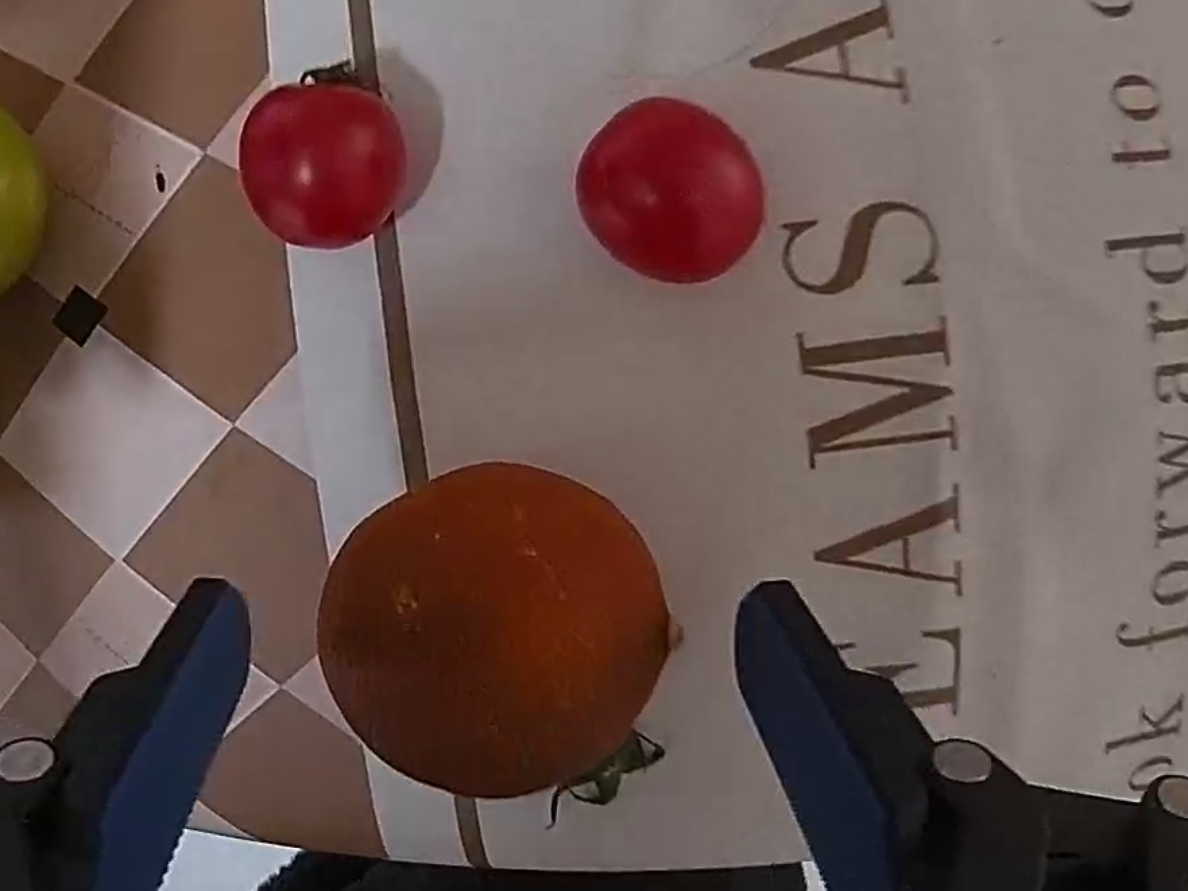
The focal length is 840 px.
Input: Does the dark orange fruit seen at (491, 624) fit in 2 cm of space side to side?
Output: No.
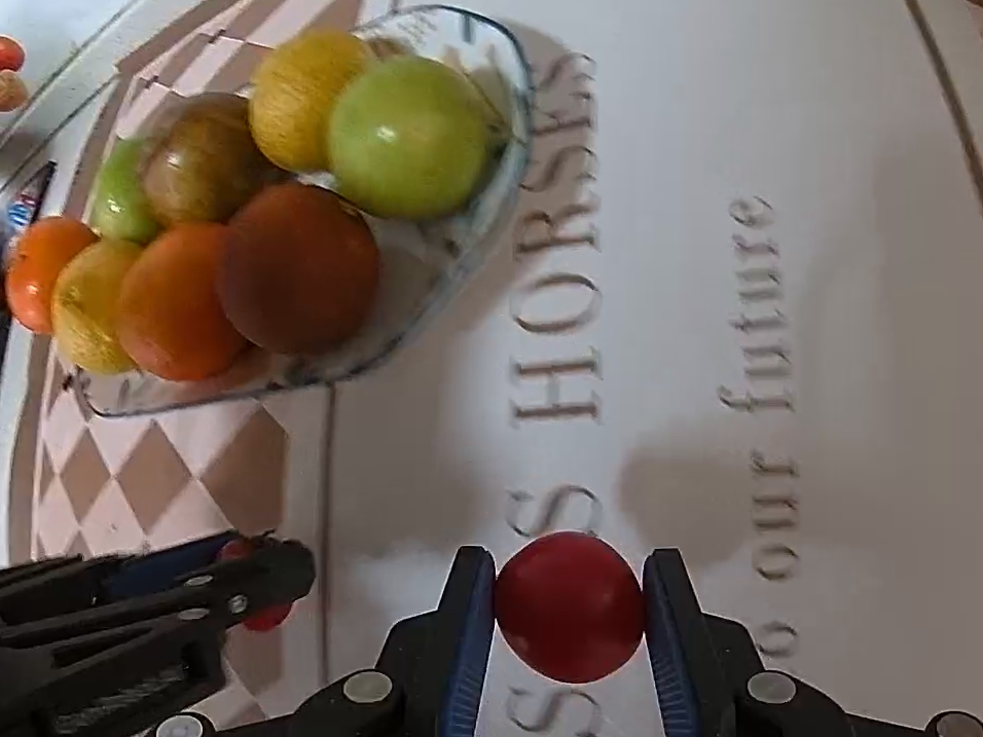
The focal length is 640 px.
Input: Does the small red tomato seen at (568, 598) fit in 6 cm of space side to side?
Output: Yes.
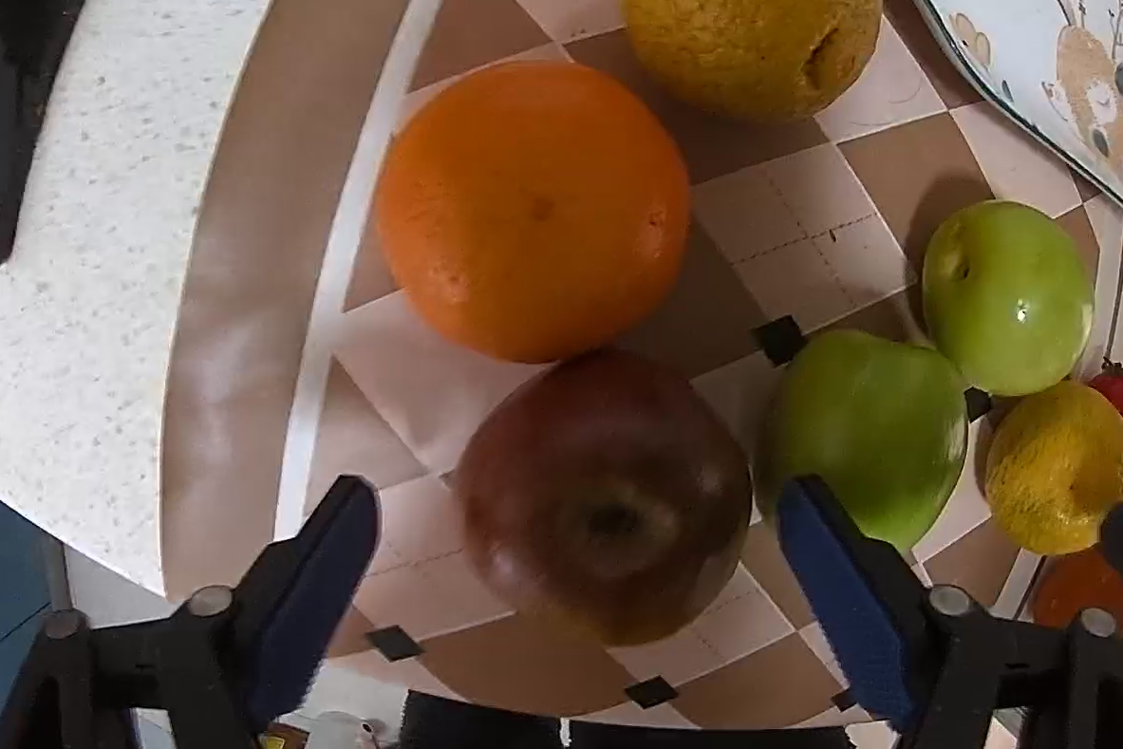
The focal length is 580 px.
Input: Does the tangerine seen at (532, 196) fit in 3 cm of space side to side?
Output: No.
